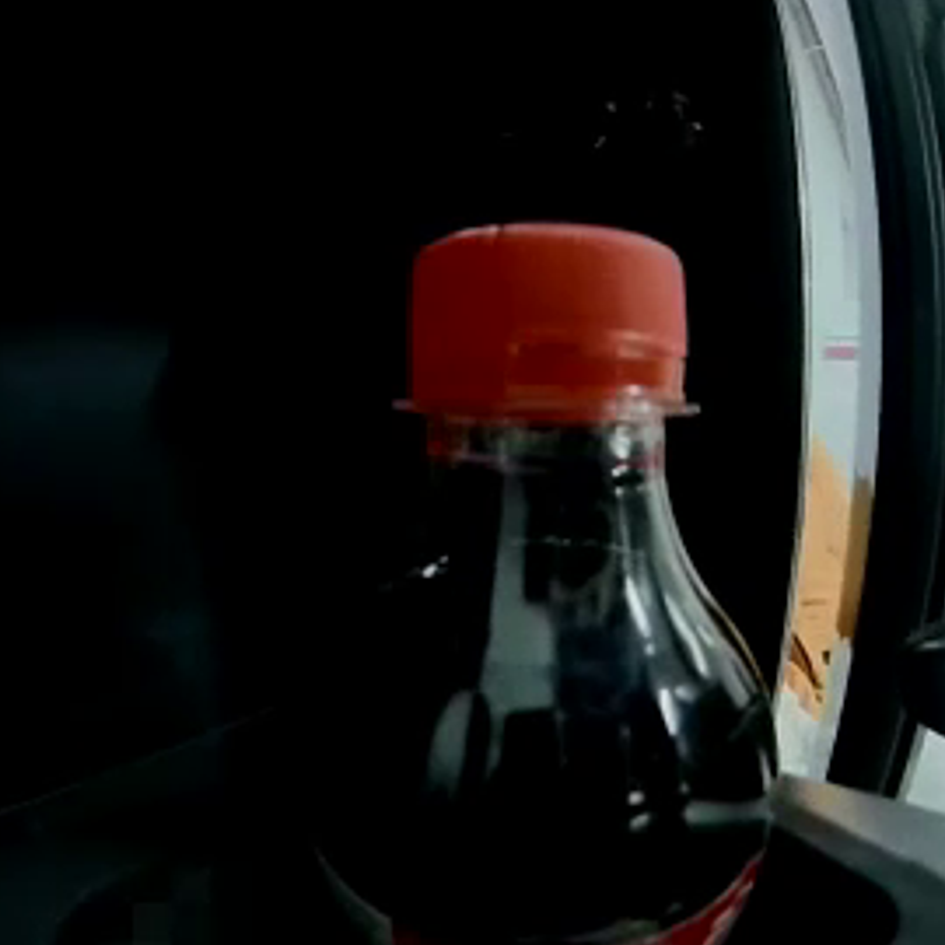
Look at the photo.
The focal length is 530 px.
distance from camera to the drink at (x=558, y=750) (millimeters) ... 79
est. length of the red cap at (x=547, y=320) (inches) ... 1.8
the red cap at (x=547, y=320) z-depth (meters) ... 0.078
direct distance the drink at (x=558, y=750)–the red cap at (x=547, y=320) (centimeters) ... 6.7
